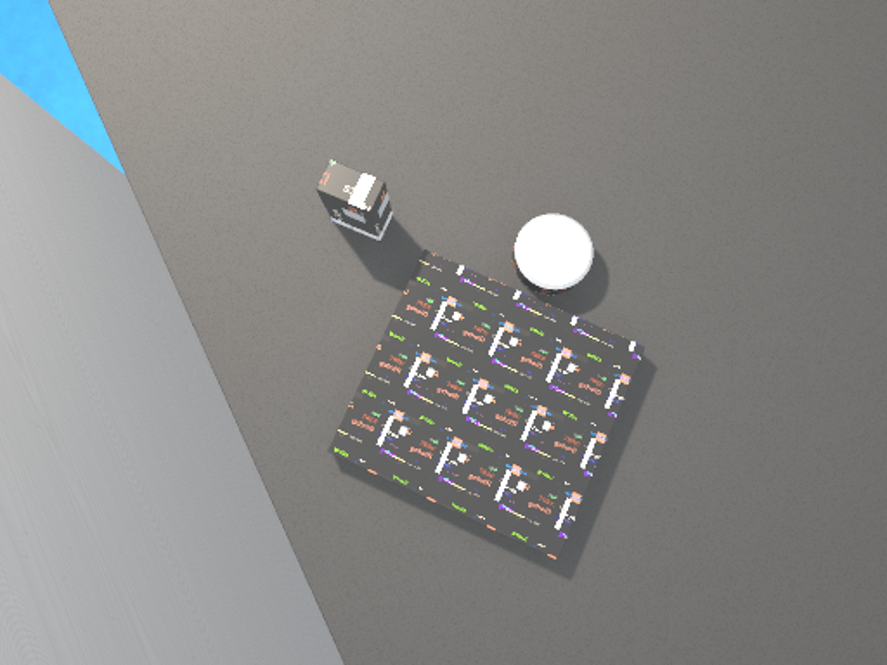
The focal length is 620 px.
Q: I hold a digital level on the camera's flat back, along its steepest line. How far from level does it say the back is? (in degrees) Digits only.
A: 9
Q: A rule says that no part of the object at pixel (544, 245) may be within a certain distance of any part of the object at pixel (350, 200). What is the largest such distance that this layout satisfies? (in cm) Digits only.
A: 14.2
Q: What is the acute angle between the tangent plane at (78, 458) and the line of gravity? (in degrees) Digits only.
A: 0
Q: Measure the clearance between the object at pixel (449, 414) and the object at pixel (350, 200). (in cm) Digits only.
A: 5.2
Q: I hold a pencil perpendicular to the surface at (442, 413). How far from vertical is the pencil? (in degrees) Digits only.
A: 0
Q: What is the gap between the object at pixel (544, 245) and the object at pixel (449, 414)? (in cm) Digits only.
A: 1.2
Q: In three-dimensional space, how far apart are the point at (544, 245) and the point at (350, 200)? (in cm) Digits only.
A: 21.2
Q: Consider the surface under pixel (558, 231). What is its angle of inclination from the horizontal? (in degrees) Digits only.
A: 0
